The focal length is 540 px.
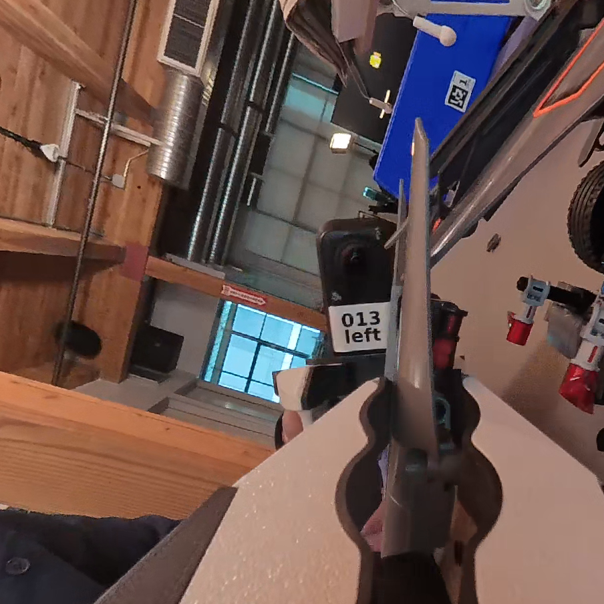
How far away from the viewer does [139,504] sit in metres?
0.975

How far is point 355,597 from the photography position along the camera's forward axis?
0.066 metres

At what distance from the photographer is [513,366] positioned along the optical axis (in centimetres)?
31.3

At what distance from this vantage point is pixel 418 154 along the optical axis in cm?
17.5

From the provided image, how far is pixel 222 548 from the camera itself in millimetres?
79

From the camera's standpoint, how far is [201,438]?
106.0 centimetres

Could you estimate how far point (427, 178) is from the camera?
16.0cm
